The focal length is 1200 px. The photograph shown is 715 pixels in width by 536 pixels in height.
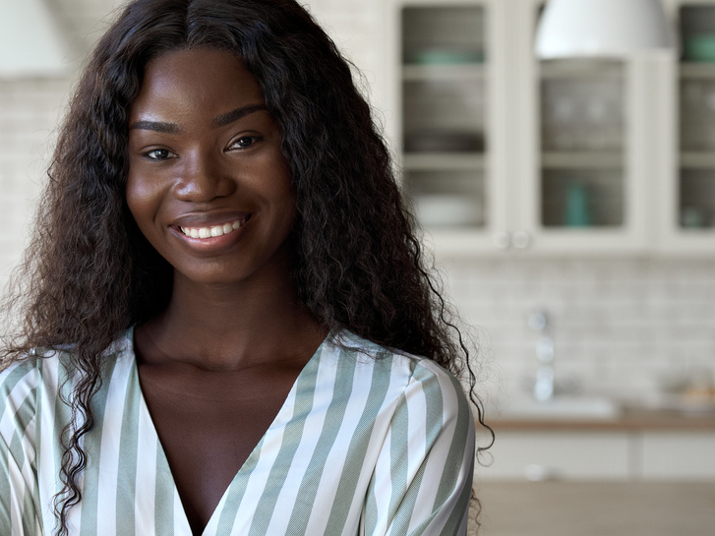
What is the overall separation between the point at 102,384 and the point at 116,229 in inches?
7.7

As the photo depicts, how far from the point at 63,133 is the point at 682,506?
184 centimetres

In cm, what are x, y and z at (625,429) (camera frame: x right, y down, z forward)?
(93, 56, 422)

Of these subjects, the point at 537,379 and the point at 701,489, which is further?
the point at 537,379

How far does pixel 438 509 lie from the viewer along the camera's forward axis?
54.8 inches

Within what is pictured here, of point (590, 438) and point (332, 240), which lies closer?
point (332, 240)

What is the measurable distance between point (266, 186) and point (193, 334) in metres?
0.23

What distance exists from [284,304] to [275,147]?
218mm

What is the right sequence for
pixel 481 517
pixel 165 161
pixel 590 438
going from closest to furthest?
pixel 165 161 < pixel 481 517 < pixel 590 438

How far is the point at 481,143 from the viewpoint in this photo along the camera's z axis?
440 cm

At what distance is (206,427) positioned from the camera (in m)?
1.44

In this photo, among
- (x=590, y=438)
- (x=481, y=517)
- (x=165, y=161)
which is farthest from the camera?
(x=590, y=438)

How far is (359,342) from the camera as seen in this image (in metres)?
1.49

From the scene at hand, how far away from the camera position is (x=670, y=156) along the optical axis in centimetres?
436

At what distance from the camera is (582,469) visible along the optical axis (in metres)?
4.24

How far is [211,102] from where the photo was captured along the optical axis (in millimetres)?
1349

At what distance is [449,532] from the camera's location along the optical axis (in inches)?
55.3

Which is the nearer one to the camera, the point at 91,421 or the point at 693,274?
the point at 91,421

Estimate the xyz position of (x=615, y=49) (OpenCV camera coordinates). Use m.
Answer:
(0.65, -0.55, 3.07)

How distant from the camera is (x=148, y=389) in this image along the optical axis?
1476 mm

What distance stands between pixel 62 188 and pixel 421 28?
3.05m

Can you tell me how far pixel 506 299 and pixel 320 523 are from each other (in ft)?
11.2

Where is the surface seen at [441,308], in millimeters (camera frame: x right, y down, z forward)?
(114, 55, 1656)
